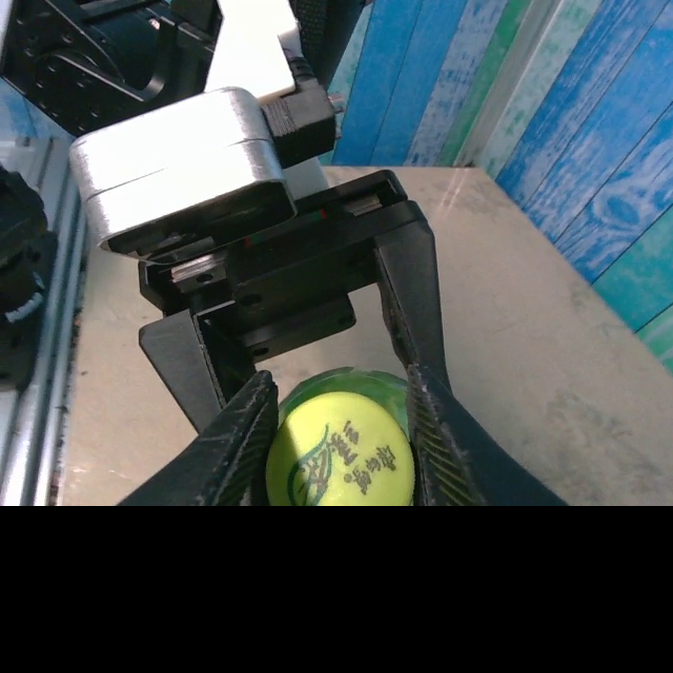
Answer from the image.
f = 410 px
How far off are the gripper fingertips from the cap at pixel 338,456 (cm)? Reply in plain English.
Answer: Distance from the claw tips to the cap at pixel 338,456 is estimated at 1.8 cm.
